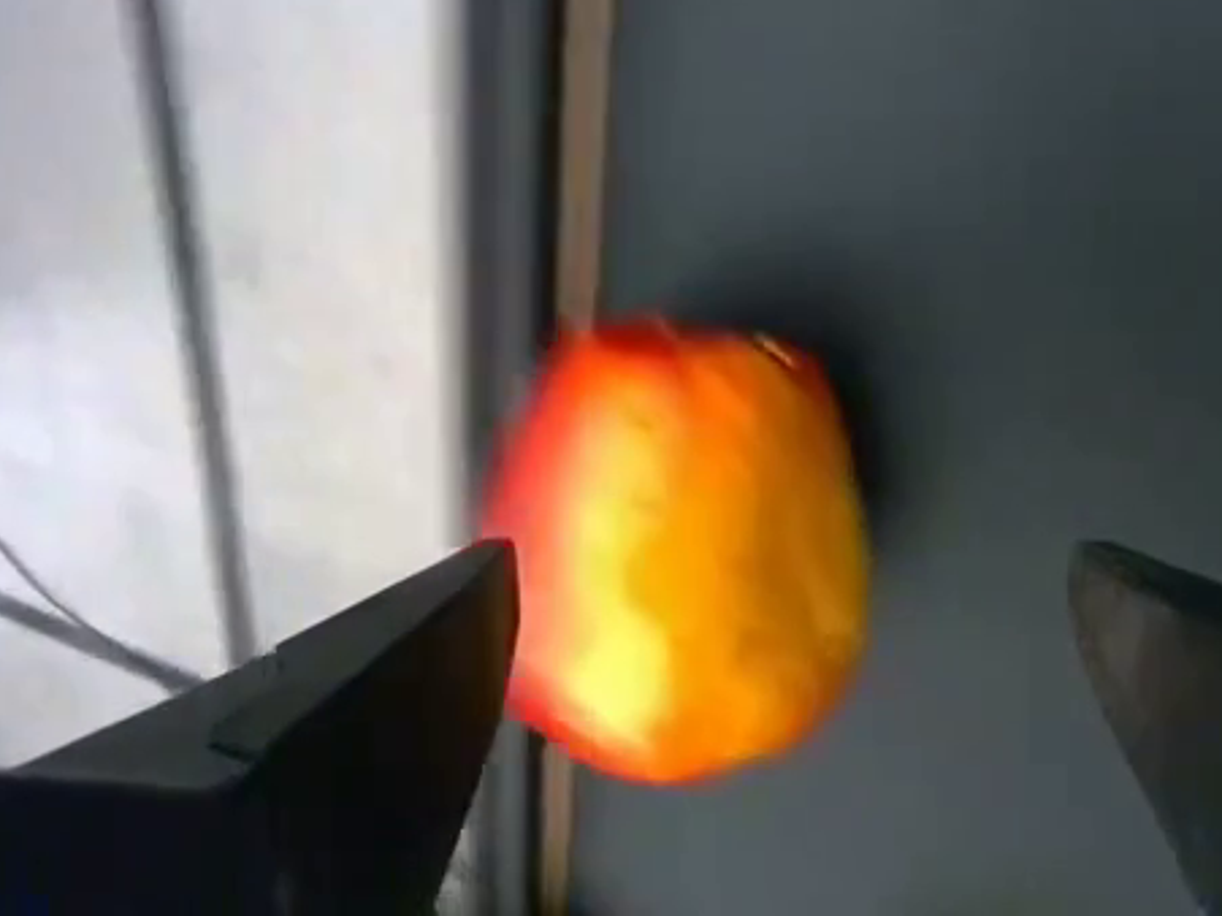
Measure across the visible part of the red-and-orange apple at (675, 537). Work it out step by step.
Physical size ≈ 7.5 cm
Edges: (644, 323), (710, 773)
Size in pixels = sqrt((710 - 644)^2 + (773 - 323)^2) = 455 px
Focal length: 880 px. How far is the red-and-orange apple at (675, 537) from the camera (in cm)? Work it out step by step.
Depth = focal length * physical size / size in pixels = 880 * 7.5 / 455 = 14.5 cm
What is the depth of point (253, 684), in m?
0.071
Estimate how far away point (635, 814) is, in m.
0.257
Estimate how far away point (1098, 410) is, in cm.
17.0
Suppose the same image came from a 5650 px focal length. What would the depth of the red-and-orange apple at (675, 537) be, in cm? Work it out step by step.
Depth = focal length * physical size / size in pixels = 5650 * 7.5 / 455 = 93.1 cm
